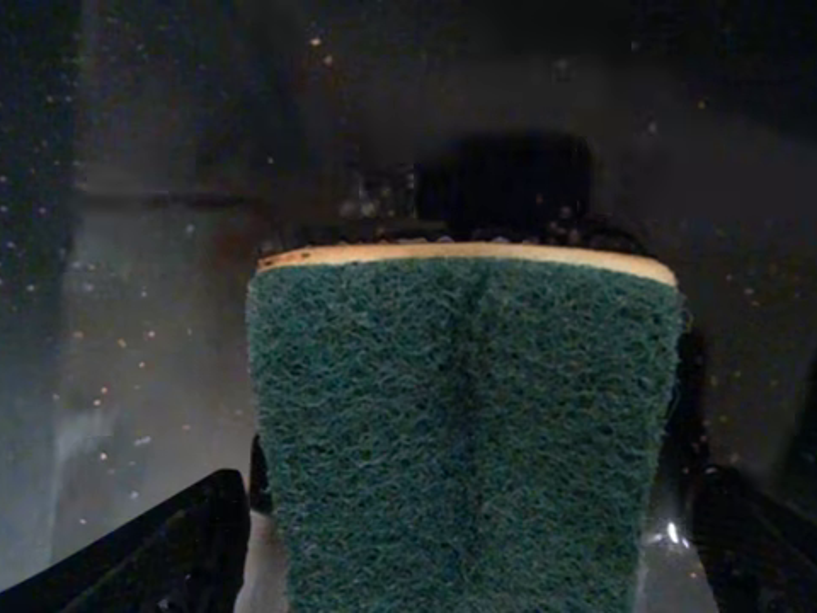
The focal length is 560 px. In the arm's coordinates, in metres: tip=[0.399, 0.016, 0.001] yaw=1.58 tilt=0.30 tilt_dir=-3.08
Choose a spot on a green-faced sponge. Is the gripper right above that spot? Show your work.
Green-faced sponge: at (465, 428)
Where the gripper would land: (466, 503)
Error right in the picture: about 0.000 m
Error up in the picture: about 0.020 m
Picture right, in the arm's axes = (cos(yaw), sin(yaw)) = (cos(1.58), sin(1.58)) = (-0.009, 1.000)
Picture up, in the arm's axes = (-sin(yaw), cos(yaw)) = (-1.000, -0.009)
Move = error right * picture right + error up * picture up = 0.000 * (-0.009, 1.000) + 0.020 * (-1.000, -0.009) = (-0.020, 0.000) m
Target = tip + move = (0.399, 0.016) + (-0.020, 0.000) = (0.379, 0.016) m
Distance to move = sqrt((-0.020)^2 + 0.000^2) = 0.02000 m
Lined up (within 0.02 m)? 0.02000 >= 0.02, so no
